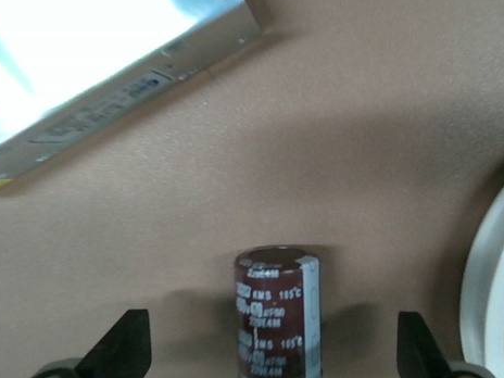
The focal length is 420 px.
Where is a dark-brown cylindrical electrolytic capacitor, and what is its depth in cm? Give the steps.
Location: (276, 322)
Edge pixels: (239, 325), (321, 323)
Apparent size = sqrt((321 - 239)^2 + (325 - 323)^2) = 82 px
True size ≈ 2.7 cm
Depth = focal length * true size / apparent size = 420 * 2.7 / 82 = 13.8 cm
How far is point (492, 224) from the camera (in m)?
0.147
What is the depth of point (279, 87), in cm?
15.7
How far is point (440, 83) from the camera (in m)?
0.155
